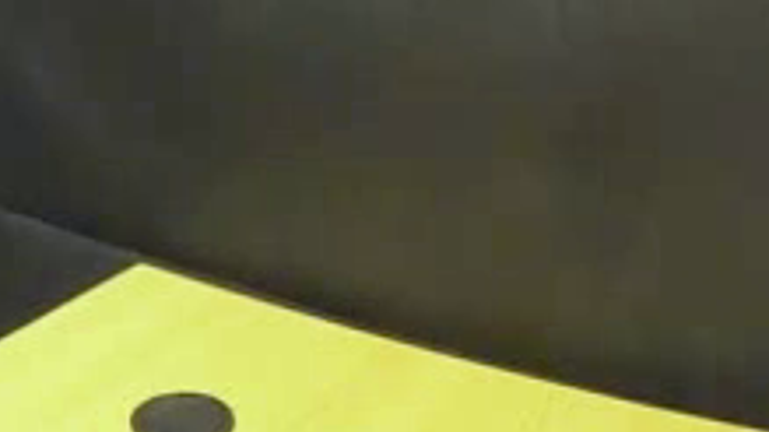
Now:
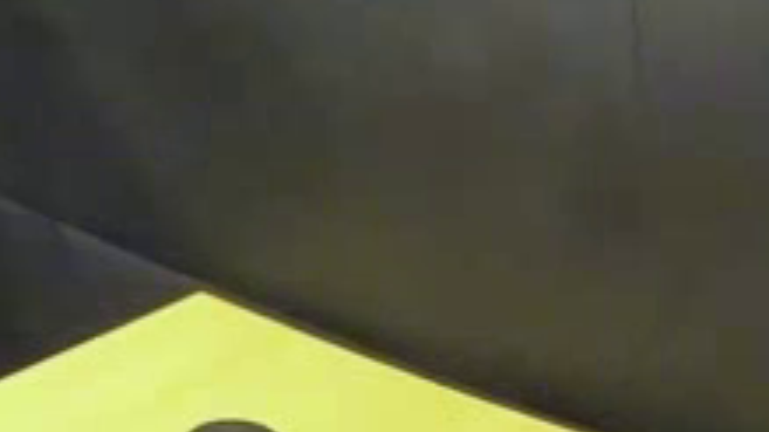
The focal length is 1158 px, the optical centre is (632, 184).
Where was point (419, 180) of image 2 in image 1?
[349, 132]
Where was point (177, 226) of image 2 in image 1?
[113, 200]
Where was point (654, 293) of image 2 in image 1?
[599, 230]
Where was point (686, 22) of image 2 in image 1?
out of view
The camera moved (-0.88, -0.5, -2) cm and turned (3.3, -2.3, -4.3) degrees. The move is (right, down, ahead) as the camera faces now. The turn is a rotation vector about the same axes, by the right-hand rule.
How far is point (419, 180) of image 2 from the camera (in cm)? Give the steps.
Match in image 1: (349, 132)
Lens distortion: too large to triangulate
Depth by eye ~ 74.0 cm
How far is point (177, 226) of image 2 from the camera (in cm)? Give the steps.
Match in image 1: (113, 200)
Lens distortion: too large to triangulate
Depth by eye ~ 82.3 cm
